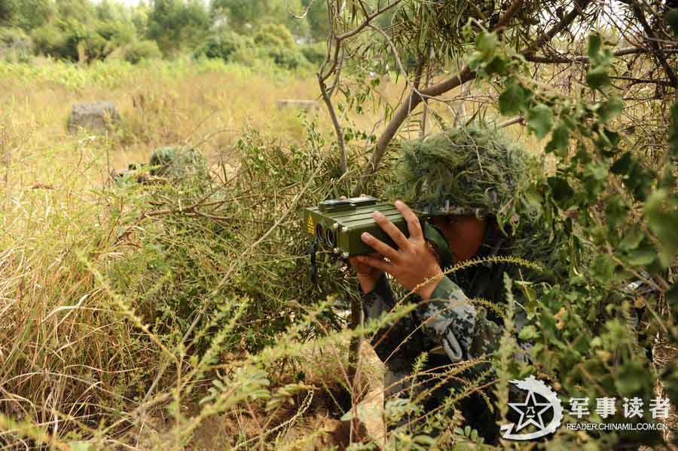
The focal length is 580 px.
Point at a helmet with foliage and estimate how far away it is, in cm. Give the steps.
Position in the image: (462, 174)
Endpoints: (392, 174), (526, 173)
Apparent size = √((526 - 392)² + (174 - 173)²) = 134 px
Actual size ≈ 27.6 cm
Distance from the camera = focal length × actual size / apparent size = 580 × 27.6 / 134 = 119.5 cm
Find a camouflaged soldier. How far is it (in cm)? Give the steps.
Position in the image: (419, 264)
Endpoints: (426, 406), (464, 130)
Apparent size = √((464 - 426)² + (406 - 130)²) = 279 px
Actual size ≈ 57.2 cm
Distance from the camera = focal length × actual size / apparent size = 580 × 57.2 / 279 = 118.9 cm
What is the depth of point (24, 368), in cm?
113.5
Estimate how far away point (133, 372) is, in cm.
122.8
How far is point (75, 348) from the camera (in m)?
1.176
